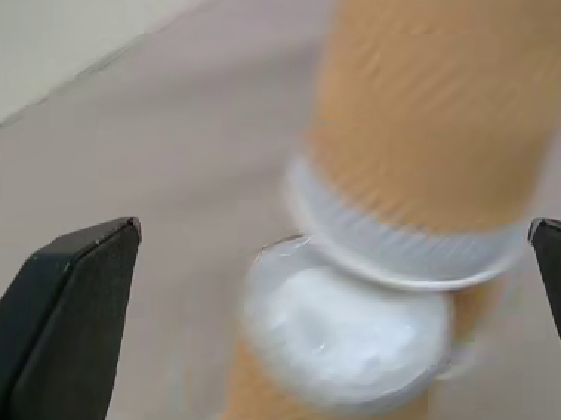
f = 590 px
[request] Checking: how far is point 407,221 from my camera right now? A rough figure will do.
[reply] 129 mm
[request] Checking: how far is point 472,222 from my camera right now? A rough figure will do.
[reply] 129 mm
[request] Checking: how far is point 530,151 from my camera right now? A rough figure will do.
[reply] 122 mm
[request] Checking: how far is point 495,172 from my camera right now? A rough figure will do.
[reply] 122 mm
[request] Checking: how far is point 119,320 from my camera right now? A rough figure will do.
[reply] 93 mm
